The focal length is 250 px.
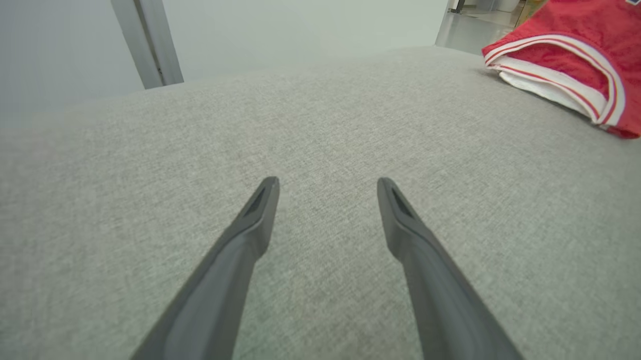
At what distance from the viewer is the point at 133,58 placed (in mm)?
440

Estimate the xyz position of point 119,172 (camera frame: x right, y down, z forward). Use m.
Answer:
(-0.114, 0.001, 0.133)

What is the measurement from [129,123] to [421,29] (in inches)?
38.82

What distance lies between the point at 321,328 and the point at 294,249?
3.3 centimetres

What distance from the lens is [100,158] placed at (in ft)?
0.462

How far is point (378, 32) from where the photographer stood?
0.763m

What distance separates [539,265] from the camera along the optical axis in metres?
0.114

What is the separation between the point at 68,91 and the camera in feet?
1.323

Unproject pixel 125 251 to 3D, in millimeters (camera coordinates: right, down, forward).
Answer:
(-83, 34, 100)

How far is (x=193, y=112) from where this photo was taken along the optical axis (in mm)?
188

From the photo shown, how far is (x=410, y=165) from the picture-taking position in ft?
0.518

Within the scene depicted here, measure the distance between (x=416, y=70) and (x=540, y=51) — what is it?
15.1cm

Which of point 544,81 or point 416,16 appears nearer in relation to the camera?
point 544,81

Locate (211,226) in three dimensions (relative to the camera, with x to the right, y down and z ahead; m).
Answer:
(-0.051, 0.026, 0.112)

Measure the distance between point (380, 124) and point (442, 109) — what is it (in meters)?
0.075

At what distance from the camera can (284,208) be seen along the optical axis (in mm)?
124

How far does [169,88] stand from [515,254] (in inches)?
11.07

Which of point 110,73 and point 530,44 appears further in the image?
point 110,73

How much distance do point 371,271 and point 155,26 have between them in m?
0.557

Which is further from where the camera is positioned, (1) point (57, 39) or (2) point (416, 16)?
(2) point (416, 16)

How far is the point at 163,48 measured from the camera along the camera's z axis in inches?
18.08

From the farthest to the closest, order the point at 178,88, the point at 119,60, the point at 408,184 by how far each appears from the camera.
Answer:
the point at 119,60 > the point at 178,88 > the point at 408,184

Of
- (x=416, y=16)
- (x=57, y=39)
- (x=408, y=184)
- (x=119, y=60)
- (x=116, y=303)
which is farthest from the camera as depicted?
(x=416, y=16)
